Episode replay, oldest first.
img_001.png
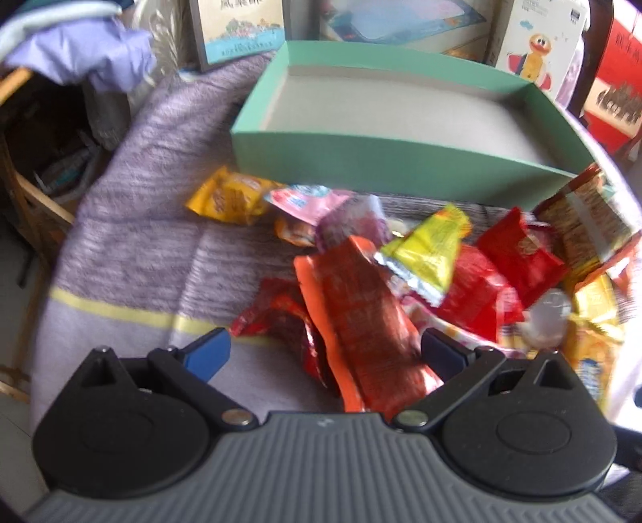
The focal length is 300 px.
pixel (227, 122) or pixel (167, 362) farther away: Pixel (227, 122)
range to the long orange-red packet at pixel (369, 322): 6.1in
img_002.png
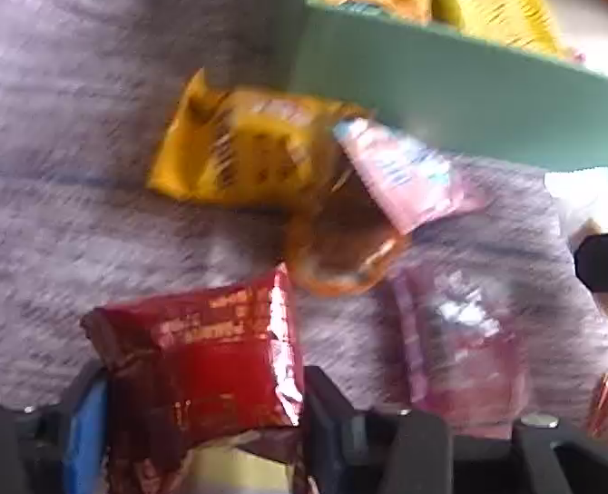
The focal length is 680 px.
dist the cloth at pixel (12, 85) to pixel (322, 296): 5.4in
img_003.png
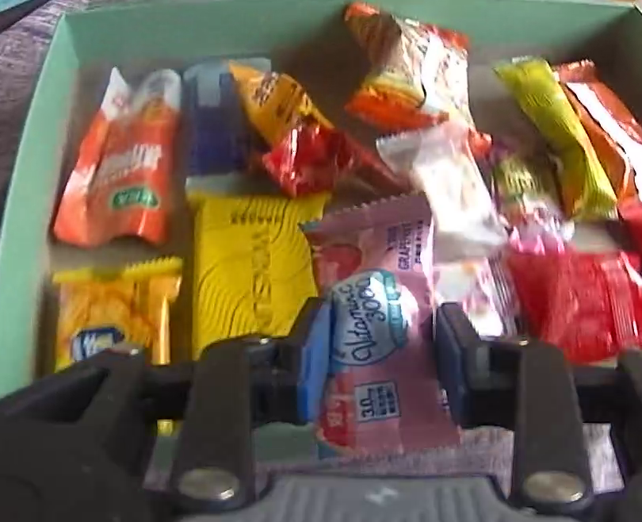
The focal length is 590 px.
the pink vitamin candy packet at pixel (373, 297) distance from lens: 5.6in
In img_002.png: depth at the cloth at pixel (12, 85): 9.1in
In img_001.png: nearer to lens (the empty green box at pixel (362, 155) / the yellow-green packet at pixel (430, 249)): The yellow-green packet
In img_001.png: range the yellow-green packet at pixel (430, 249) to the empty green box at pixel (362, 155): 4.0in
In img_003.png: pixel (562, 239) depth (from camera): 11.3in
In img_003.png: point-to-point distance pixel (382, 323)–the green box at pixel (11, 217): 6.9in
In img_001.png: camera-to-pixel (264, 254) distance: 8.4in
